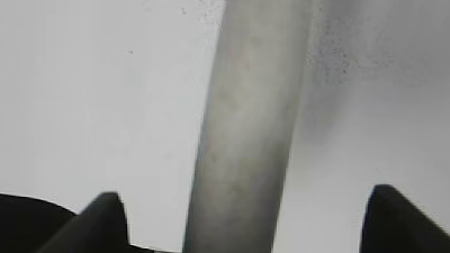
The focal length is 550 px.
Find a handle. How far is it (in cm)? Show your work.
Pixel: (243, 95)
Opposite edges: (203, 122), (292, 136)
Span in the image = √((292 − 203)² + (136 − 122)²) = 90 px
True span ≈ 1.7 cm
Distance from the camera = focal length × true span ÷ span in the image = 550 × 1.7 ÷ 90 = 10.4 cm
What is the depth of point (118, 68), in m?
0.252
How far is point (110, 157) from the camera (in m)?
0.276
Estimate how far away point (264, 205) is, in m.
0.108
